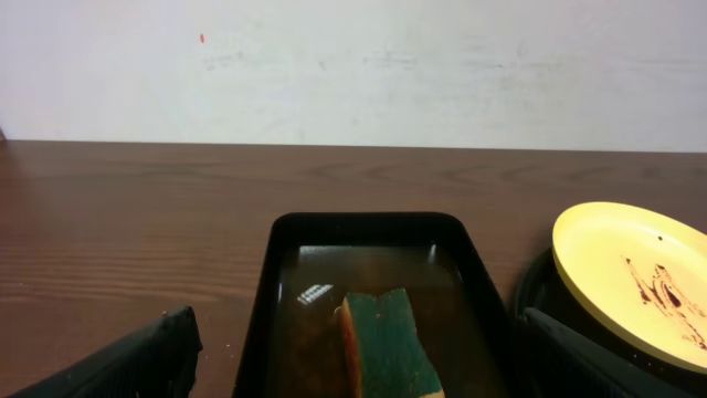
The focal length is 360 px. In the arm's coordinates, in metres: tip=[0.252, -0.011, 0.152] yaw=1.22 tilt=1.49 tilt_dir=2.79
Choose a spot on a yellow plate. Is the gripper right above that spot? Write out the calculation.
Yellow plate: at (635, 282)
Spot straight below the gripper: below the image
Offset right in the image ≈ 0.262 m
Offset up in the image ≈ 0.178 m
Image right, in the arm's axes = (cos(yaw), sin(yaw)) = (cos(1.22), sin(1.22)) = (0.344, 0.939)
Image up, in the arm's axes = (-sin(yaw), cos(yaw)) = (-0.939, 0.344)
Move = offset right · image right + offset up · image up = 0.262 · (0.344, 0.939) + 0.178 · (-0.939, 0.344) = (-0.077, 0.307) m
Target = tip + move = (0.252, -0.011) + (-0.077, 0.307) = (0.175, 0.296) m
Distance to move = √((-0.077)² + 0.307²) = 0.317 m
Lined up (within 0.02 m)? 0.317 ≥ 0.02, so no
